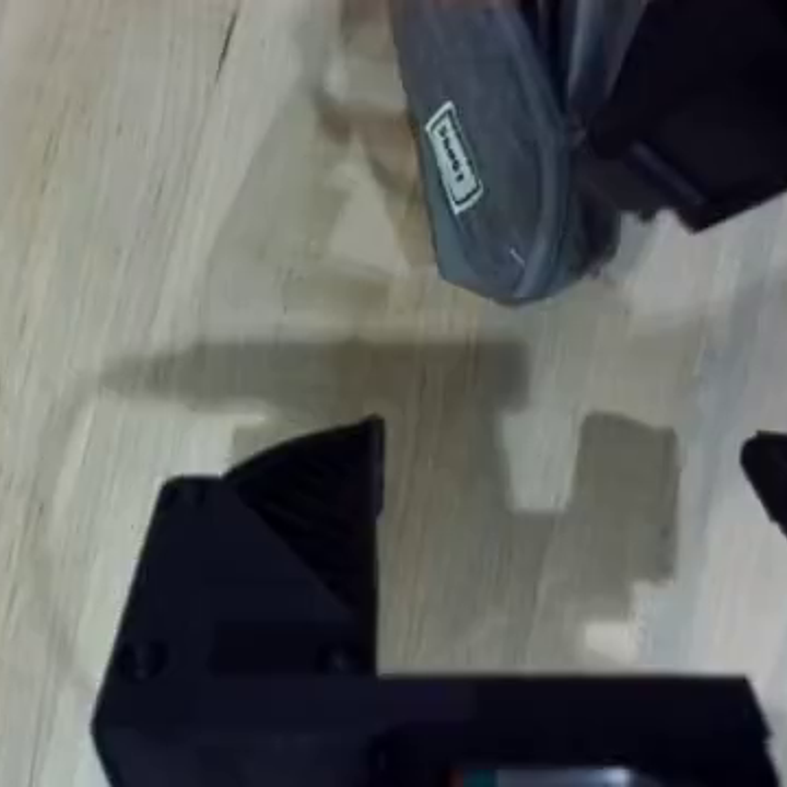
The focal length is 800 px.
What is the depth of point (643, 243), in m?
0.35
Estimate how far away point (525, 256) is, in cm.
28.4
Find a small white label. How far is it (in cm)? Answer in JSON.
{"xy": [464, 186], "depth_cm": 30.0}
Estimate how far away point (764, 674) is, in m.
0.34
